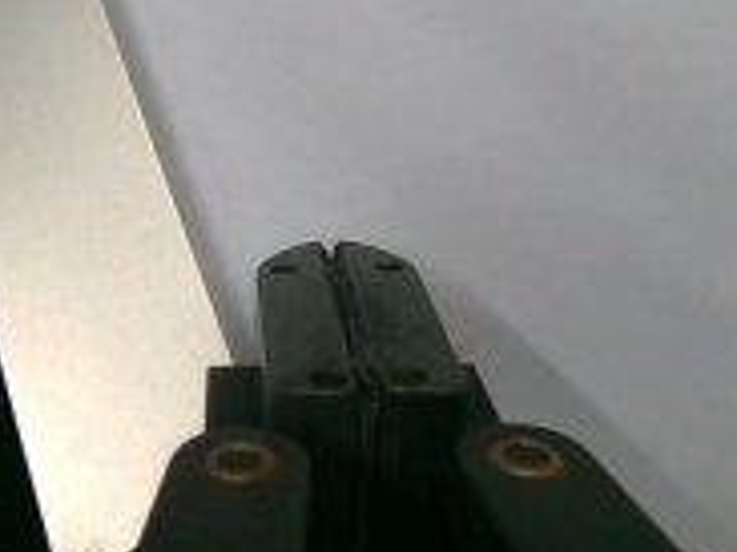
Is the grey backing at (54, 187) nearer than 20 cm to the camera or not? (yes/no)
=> Yes
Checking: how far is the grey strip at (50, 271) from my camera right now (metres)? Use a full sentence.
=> The grey strip at (50, 271) sits 0.121 m from the camera.
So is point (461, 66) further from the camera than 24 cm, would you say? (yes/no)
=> No
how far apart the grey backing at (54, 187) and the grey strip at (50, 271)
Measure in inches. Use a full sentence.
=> The direct distance between the grey backing at (54, 187) and the grey strip at (50, 271) works out to 0.5 in.
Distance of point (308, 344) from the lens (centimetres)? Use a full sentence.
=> The camera is separated from point (308, 344) by 8.1 cm.
